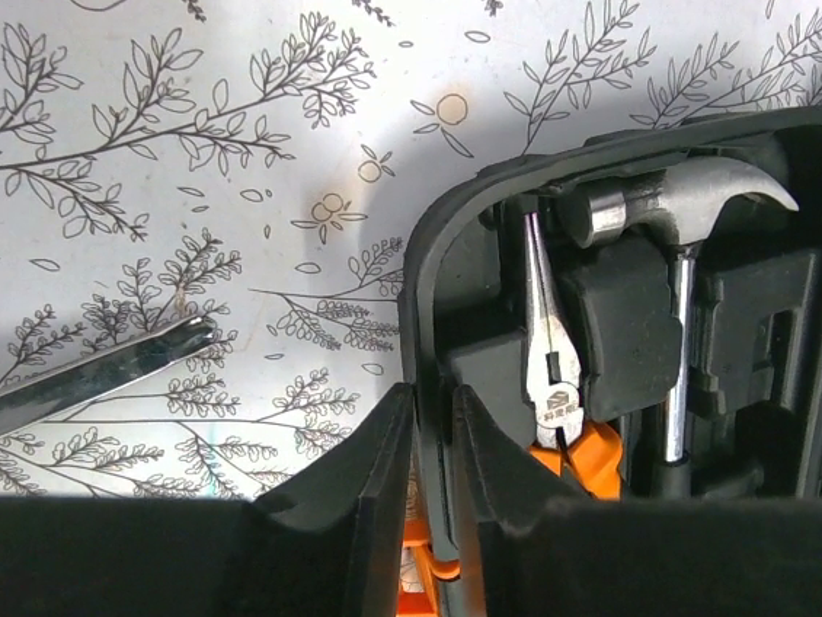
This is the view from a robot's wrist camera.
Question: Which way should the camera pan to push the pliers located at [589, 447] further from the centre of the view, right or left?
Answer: left

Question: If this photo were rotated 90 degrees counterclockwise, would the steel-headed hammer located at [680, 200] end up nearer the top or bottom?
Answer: top

